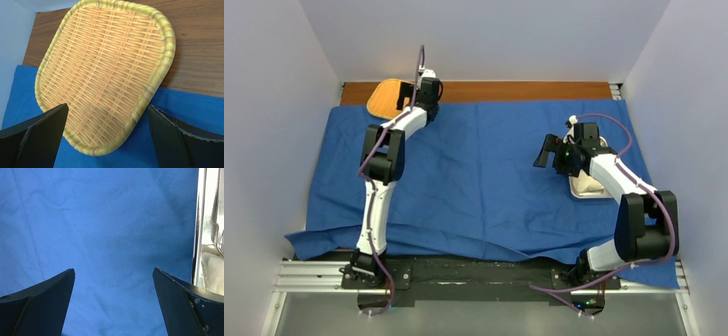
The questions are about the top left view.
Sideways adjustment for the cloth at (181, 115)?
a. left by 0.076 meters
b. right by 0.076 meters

b

